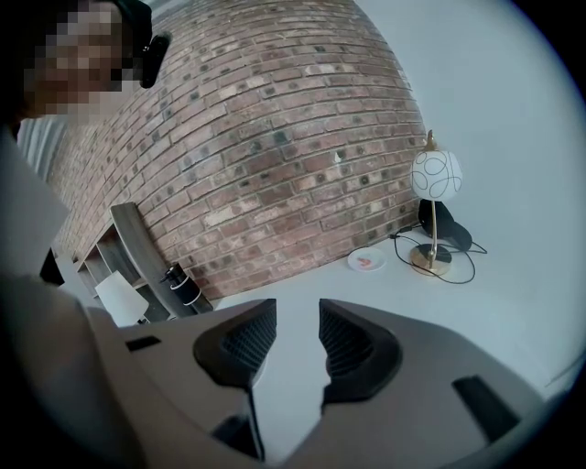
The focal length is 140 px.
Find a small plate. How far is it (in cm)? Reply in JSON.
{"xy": [368, 260], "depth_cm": 50.3}
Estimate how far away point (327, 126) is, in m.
0.415
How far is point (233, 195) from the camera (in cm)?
45.3
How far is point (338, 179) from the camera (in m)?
0.482
